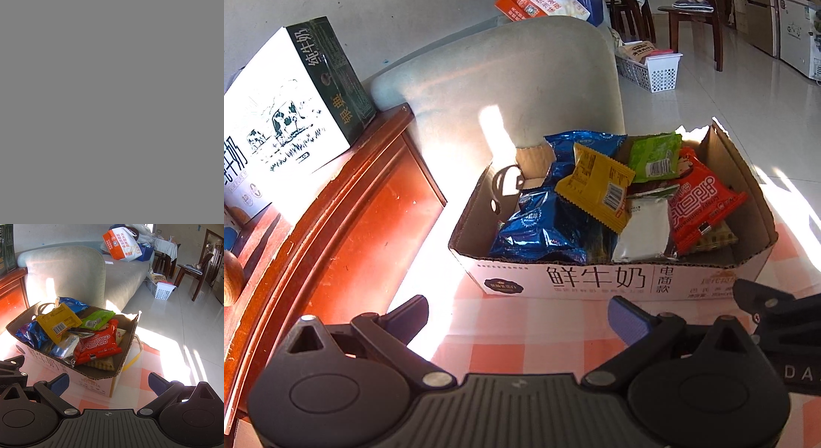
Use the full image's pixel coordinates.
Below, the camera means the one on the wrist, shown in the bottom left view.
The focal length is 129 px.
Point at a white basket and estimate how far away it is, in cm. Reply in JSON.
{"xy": [162, 291], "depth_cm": 122.8}
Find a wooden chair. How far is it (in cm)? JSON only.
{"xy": [192, 274], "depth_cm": 134.3}
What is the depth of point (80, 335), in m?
0.25
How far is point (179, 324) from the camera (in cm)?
100.9
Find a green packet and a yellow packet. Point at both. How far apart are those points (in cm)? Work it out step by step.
Green packet: pixel (97, 320), depth ≈ 26.3 cm
Yellow packet: pixel (59, 324), depth ≈ 23.9 cm
Gap in the image plane ≈ 7.4 cm
Depth gap = 26.3 - 23.9 = 2.4 cm
Distance = √(gap in the image plane² + depth gap²) = √(7.4² + 2.4²) = 7.8 cm
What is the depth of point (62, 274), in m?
0.31
